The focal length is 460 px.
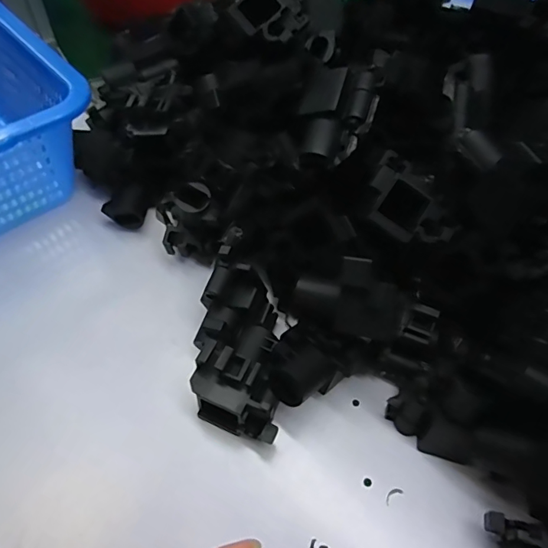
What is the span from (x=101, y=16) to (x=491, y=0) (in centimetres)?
59.6

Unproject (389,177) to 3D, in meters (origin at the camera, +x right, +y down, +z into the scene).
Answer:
(0.076, -0.064, 0.302)

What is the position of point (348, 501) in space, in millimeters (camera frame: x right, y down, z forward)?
(49, 148, 297)

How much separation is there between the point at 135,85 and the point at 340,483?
1.274 ft

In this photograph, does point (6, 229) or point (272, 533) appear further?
point (6, 229)

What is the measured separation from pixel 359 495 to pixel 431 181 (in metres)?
0.219

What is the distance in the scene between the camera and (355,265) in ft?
0.935

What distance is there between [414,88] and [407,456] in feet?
0.884

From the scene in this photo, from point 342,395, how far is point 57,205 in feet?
1.043

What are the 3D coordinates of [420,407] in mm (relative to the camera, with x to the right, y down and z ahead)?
(97, 88, 300)

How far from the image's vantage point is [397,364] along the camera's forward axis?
1.109ft

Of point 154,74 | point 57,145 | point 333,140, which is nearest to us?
point 333,140

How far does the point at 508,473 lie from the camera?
0.912ft

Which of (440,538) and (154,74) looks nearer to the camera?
(440,538)

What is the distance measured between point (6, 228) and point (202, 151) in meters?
0.199

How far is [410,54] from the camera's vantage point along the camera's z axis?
389 mm

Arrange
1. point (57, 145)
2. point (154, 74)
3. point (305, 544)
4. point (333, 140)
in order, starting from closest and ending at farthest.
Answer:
point (305, 544) < point (333, 140) < point (57, 145) < point (154, 74)

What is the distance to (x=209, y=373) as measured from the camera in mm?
310

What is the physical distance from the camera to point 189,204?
360mm

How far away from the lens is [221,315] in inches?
13.48

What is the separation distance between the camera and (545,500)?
26.3 centimetres

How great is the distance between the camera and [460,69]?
0.352m
